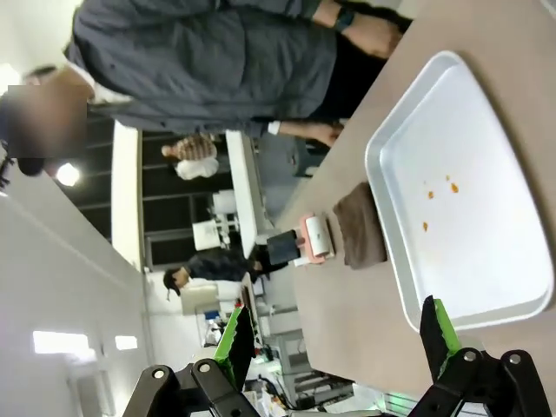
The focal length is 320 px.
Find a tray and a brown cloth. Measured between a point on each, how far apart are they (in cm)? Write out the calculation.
Tray: at (462, 228), depth ≈ 38.7 cm
Brown cloth: at (356, 213), depth ≈ 66.9 cm
Offset in the image plane ≈ 8.6 cm
Depth offset = 66.9 - 38.7 = 28.2 cm
Straight-line distance = √(offset in the image plane² + depth offset²) = √(8.6² + 28.2²) = 29.5 cm
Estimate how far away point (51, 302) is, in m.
2.208
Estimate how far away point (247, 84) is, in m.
0.663
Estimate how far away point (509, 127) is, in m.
0.285
